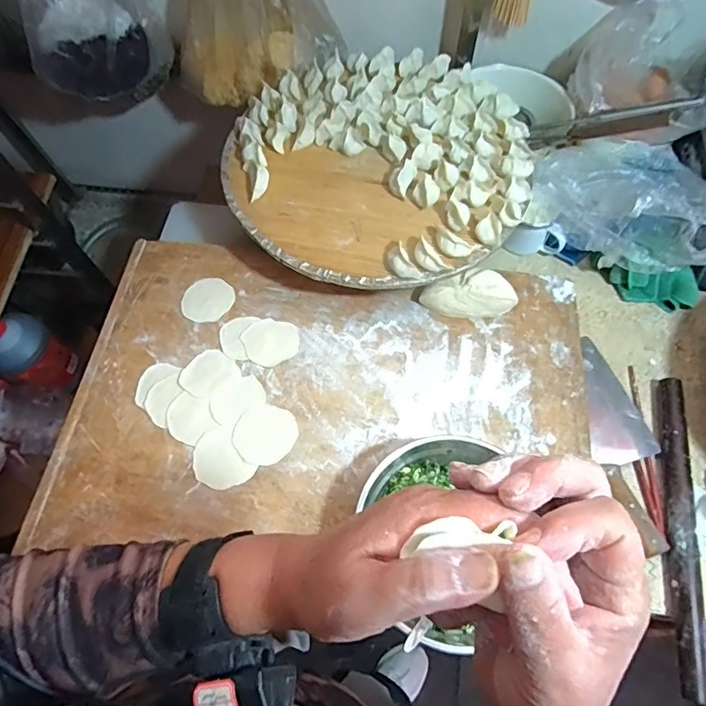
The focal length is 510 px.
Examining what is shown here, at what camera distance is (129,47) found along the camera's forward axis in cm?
85.6

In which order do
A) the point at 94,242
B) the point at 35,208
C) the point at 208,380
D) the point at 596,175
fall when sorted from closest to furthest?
the point at 208,380
the point at 596,175
the point at 35,208
the point at 94,242

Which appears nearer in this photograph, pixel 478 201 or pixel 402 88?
pixel 478 201

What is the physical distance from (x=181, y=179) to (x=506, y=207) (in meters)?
0.97

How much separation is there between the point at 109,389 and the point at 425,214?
0.50 metres

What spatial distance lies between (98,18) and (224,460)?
75.2cm

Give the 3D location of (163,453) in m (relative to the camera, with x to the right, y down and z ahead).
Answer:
(-0.240, 0.127, 0.640)

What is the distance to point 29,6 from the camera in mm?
762

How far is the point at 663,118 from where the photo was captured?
2.075 feet

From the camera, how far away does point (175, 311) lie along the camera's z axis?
73.7 cm

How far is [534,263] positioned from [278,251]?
0.42 m

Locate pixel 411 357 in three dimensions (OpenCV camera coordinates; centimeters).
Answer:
(8.2, 0.7, 70.2)

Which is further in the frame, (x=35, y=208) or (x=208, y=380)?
(x=35, y=208)

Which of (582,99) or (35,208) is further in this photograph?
(35,208)

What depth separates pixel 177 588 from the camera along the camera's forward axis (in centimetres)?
27.4

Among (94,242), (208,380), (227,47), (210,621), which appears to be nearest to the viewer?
(210,621)

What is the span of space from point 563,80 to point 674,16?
6.86 inches

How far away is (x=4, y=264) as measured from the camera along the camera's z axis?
96.1cm

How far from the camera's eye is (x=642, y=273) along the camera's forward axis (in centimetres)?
75.6

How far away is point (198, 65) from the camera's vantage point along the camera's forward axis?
35.26 inches

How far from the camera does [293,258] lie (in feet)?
2.23

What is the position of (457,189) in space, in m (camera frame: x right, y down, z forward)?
(0.147, -0.229, 0.710)
